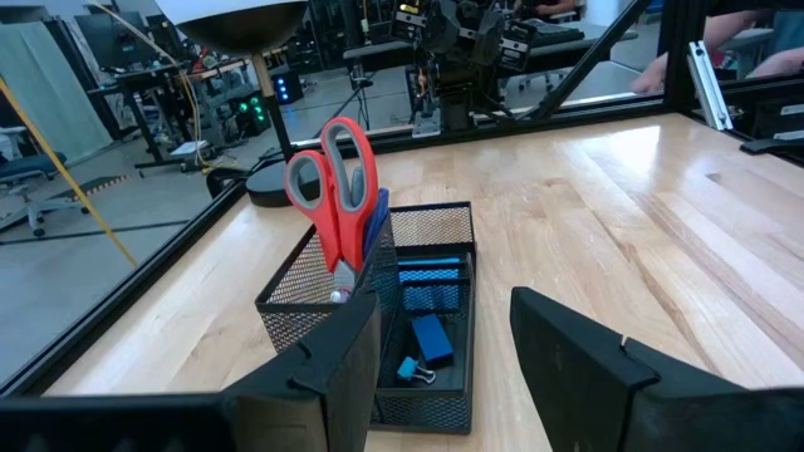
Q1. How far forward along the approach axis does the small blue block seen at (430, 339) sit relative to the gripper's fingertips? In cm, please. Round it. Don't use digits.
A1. Sixteen centimetres.

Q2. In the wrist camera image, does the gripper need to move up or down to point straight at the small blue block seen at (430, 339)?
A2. Down.

